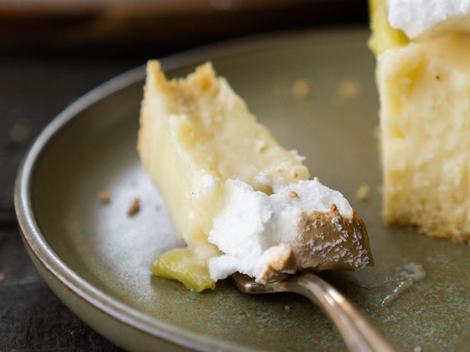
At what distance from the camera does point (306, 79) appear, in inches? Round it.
roughly 20 in
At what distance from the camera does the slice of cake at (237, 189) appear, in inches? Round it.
roughly 15 in
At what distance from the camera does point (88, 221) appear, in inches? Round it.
roughly 16 in
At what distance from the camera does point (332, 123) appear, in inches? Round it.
roughly 19 in
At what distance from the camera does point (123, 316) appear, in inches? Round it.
roughly 13 in
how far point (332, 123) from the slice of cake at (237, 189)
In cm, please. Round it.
roughly 11 cm
